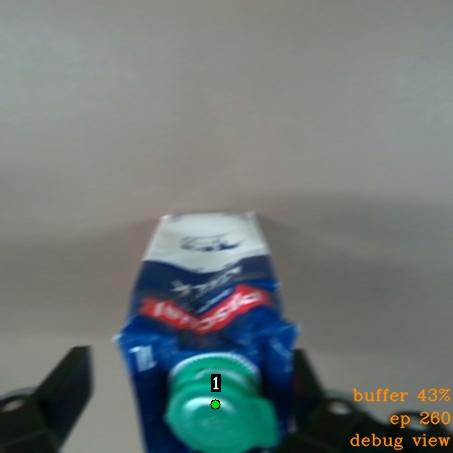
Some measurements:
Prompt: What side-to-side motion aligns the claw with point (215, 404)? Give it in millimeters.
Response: The lateral move that lines the hand up with point (215, 404) is 10 mm right.

